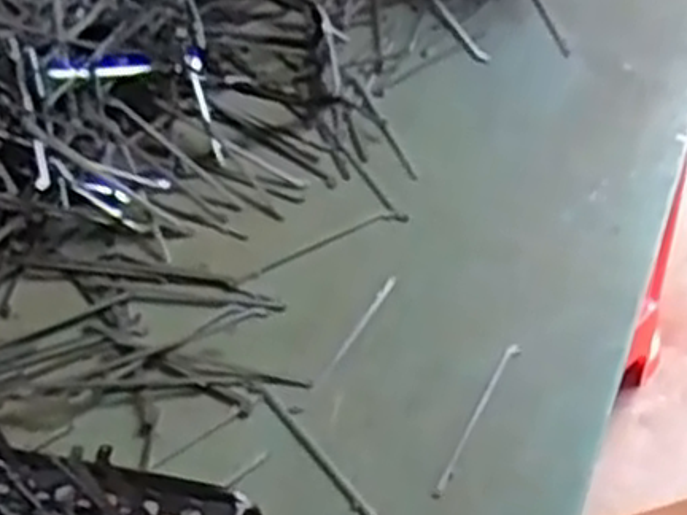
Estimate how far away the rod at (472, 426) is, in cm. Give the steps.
Edge pixels: (516, 343), (433, 498)
Real span ~ 9.3 cm
Span in the image = sqrt((516 - 433)**2 + (498 - 343)**2) = 176 px
Focal length ~ 1110 px
Depth = focal length * real span / span in the image = 1110 * 9.3 / 176 = 58.7 cm
